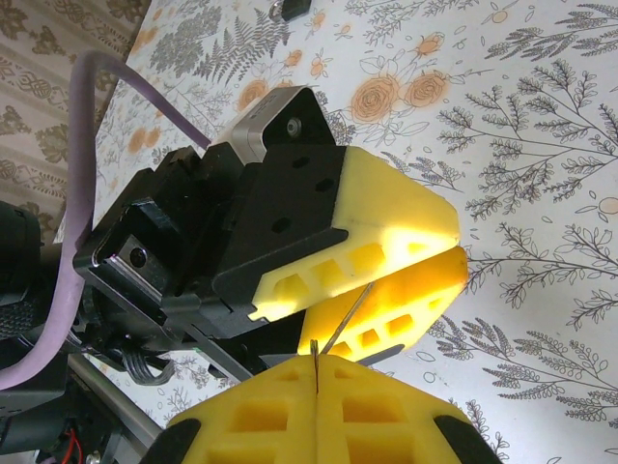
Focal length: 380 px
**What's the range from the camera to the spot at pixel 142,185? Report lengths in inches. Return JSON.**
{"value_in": 4.7}

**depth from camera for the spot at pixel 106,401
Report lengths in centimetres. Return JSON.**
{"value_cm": 37.7}

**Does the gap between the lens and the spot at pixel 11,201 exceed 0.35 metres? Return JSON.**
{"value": true}

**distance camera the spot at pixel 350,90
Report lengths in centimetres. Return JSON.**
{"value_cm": 31.1}

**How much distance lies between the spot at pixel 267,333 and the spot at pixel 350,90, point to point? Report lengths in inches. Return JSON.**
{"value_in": 9.2}

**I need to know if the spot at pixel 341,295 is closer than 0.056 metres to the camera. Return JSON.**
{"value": false}

